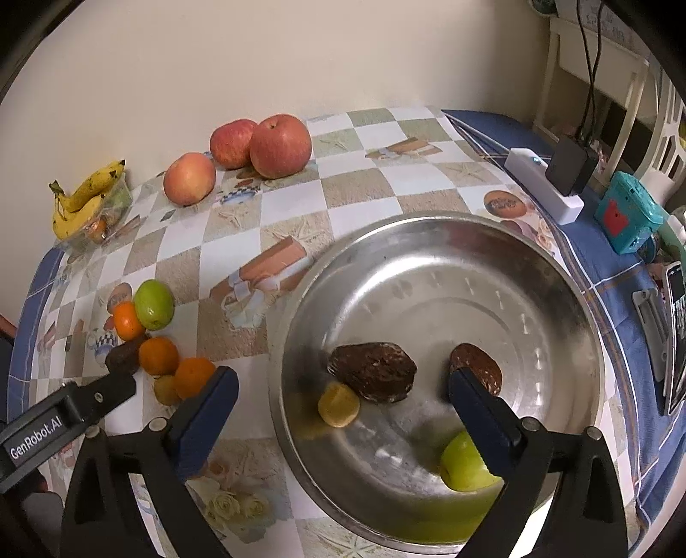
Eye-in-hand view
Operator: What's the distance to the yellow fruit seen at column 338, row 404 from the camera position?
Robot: 14.6 centimetres.
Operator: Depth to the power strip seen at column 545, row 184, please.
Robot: 21.7 centimetres.
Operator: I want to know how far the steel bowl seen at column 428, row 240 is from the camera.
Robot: 19.7 centimetres.
